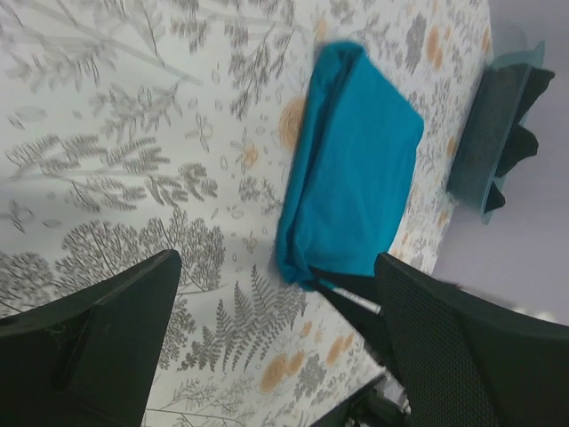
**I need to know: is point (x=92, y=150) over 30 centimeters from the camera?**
no

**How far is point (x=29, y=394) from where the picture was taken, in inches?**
It's about 2.5 inches away.

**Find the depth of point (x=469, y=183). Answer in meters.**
It's roughly 0.671 meters from the lens.

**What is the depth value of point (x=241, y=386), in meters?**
The depth is 0.301 meters.

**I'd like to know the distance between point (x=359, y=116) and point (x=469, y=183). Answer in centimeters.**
They're about 49.1 centimeters apart.

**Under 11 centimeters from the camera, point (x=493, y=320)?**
yes

